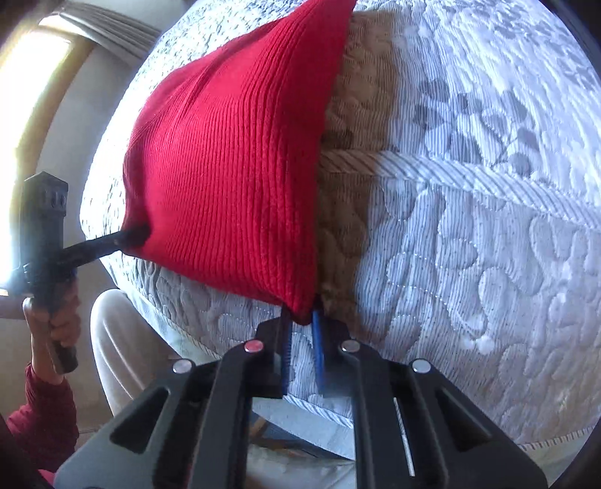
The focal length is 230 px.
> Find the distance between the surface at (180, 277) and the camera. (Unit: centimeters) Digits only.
18.3
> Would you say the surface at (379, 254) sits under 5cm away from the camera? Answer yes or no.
no
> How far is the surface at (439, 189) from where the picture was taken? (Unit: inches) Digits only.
4.0
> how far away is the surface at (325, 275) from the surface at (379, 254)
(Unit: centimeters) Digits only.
3.2
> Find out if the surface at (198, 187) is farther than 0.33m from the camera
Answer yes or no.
no
